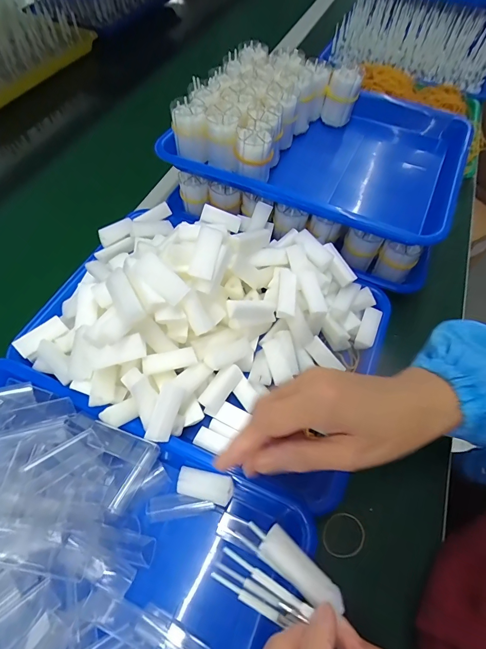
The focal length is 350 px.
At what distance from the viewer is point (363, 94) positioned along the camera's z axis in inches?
18.25

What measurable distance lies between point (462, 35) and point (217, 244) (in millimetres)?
745

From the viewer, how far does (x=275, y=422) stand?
226 mm

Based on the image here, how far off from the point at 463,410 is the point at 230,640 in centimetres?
22.8

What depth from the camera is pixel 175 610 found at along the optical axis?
0.841ft

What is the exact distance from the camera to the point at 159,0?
845 mm

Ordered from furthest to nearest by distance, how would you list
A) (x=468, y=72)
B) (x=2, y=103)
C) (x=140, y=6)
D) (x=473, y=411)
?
(x=140, y=6)
(x=468, y=72)
(x=2, y=103)
(x=473, y=411)

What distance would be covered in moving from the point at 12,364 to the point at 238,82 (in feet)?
1.248

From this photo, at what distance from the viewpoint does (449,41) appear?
0.682 metres

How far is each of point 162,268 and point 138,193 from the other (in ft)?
1.267

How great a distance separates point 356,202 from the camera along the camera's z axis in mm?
397

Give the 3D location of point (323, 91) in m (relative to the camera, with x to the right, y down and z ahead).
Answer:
(0.100, -0.290, 0.437)

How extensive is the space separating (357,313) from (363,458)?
7.33 inches

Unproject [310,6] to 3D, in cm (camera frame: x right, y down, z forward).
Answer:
(25.4, -120.2, 132.8)

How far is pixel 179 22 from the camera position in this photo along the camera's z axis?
3.126 ft

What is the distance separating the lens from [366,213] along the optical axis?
1.306ft

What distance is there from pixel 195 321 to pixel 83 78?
0.731m

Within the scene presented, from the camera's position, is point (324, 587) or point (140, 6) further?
point (140, 6)

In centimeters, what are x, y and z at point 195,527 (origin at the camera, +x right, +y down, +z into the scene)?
(-3.8, 16.6, 28.6)

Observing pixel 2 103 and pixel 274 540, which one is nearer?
pixel 274 540

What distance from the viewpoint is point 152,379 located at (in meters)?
0.306

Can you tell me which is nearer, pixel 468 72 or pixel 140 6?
pixel 468 72

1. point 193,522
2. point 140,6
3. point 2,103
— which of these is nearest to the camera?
point 193,522
